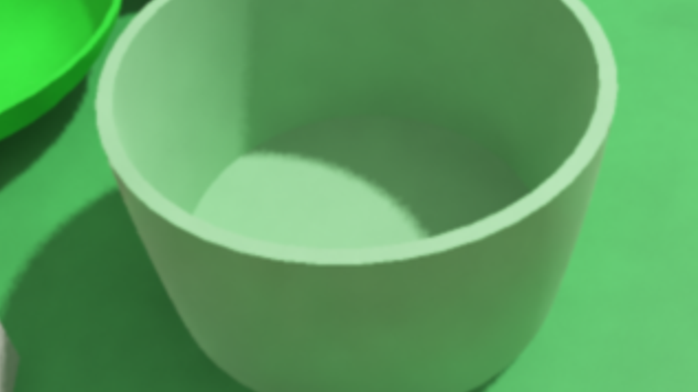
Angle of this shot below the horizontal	47 deg
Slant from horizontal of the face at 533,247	88 deg
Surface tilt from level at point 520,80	86 deg
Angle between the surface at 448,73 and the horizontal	85 deg
